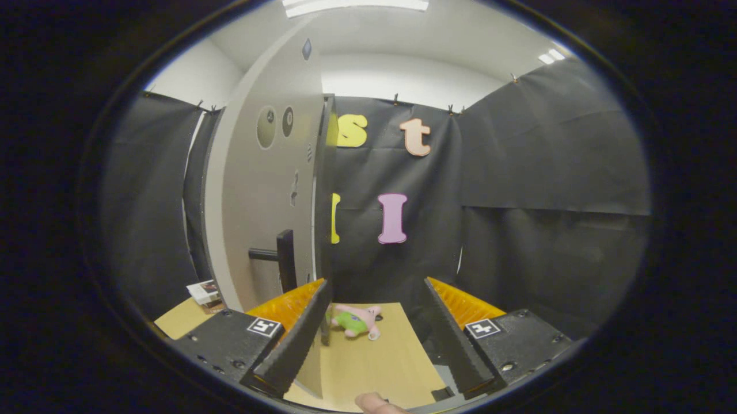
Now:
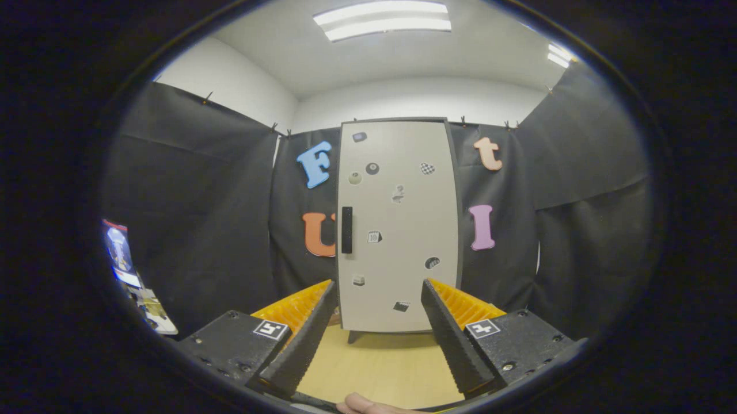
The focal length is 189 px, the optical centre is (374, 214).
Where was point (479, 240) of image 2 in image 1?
[388, 232]
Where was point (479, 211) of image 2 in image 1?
[391, 201]
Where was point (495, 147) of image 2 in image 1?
[426, 131]
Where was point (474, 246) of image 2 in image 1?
[381, 239]
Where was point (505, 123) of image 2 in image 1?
[449, 107]
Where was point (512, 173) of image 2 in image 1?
[441, 162]
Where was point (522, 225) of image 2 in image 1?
[443, 221]
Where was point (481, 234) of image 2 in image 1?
[389, 226]
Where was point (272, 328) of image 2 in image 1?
on the gripper
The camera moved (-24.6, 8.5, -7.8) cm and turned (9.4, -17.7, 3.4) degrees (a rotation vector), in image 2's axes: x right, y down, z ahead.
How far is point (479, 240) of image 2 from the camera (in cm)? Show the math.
In image 1: (388, 232)
Lens distortion: too large to triangulate
Depth ~ 99.6 cm
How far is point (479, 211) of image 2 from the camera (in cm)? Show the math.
In image 1: (391, 201)
Lens distortion: too large to triangulate
Depth ~ 101.5 cm
